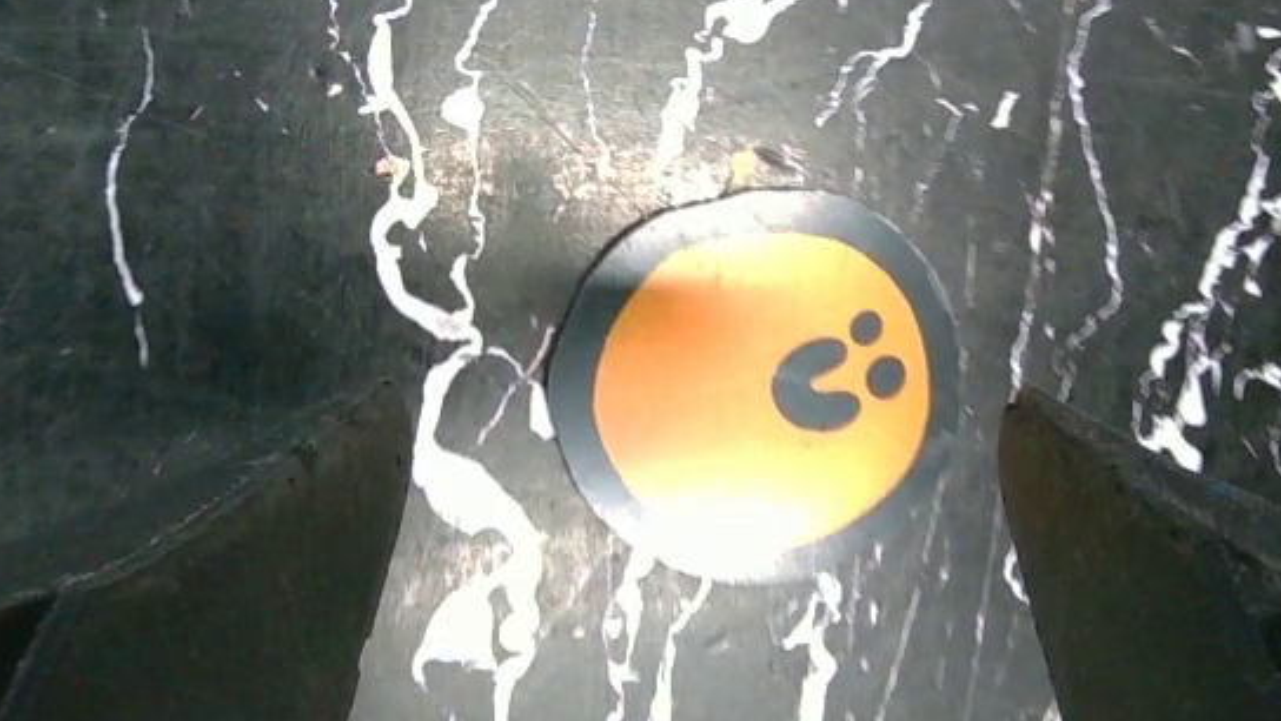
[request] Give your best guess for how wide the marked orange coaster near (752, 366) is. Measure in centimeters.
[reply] 8.8
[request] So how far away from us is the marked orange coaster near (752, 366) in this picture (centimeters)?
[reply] 20.7
